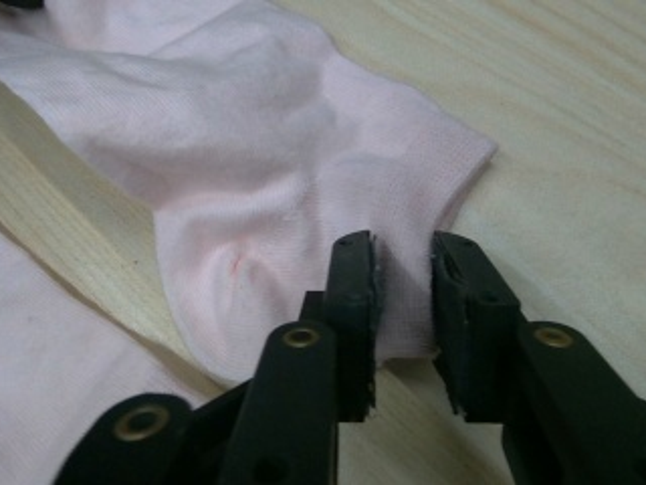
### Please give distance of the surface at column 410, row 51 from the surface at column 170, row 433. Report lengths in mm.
Roughly 119 mm.

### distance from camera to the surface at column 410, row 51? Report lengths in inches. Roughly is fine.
Estimated at 5 in.

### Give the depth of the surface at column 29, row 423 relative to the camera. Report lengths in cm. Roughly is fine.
It's about 12 cm away.

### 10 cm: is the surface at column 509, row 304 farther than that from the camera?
No.

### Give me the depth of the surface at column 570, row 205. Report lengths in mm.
The depth is 111 mm.

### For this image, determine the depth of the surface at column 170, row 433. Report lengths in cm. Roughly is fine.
It's about 6 cm away.

